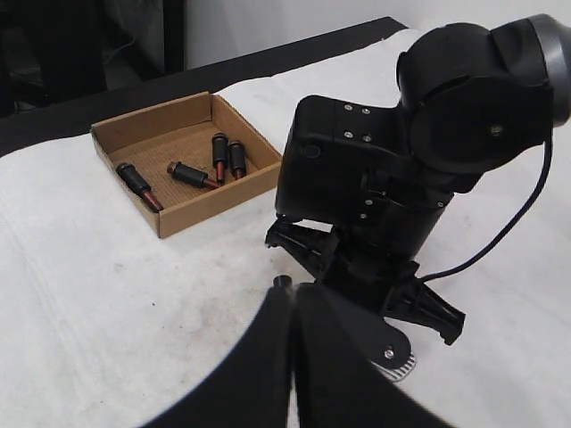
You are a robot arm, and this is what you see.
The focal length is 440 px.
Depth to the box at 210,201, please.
Roughly 17.8 in from the viewpoint.
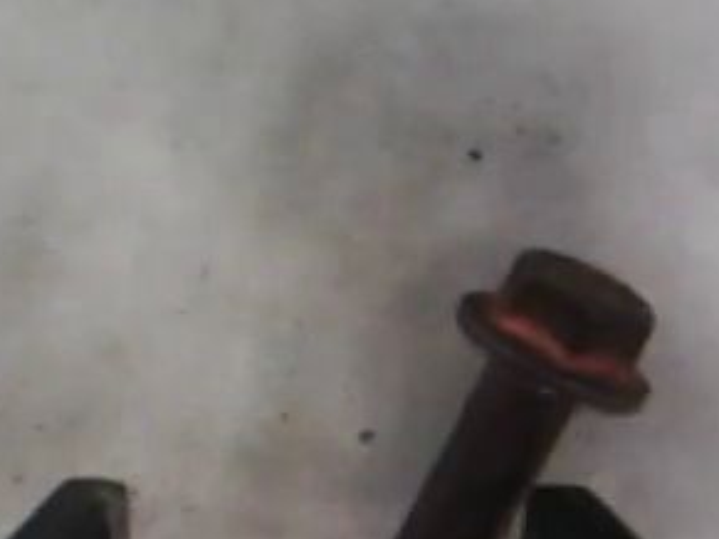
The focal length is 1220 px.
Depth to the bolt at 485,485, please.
Roughly 4.9 in from the viewpoint.
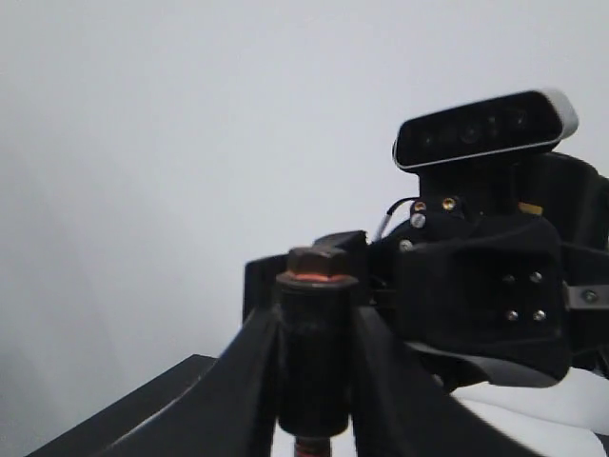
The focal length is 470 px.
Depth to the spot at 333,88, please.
Roughly 26.8 in from the viewpoint.
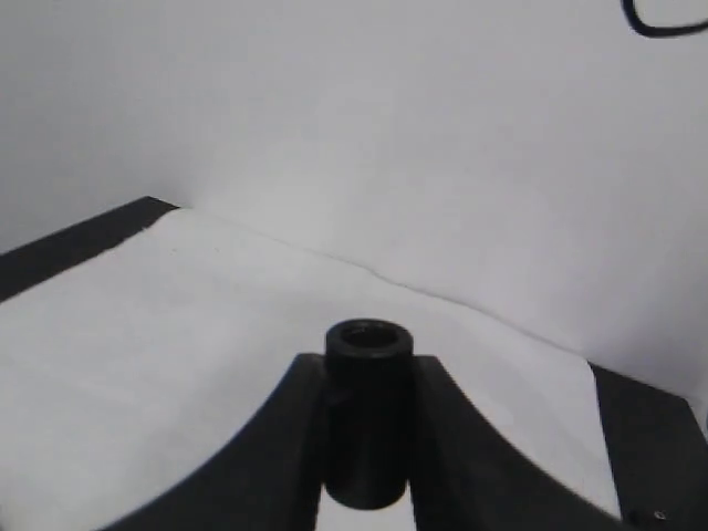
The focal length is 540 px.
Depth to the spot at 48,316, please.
Roughly 20.3 in from the viewpoint.
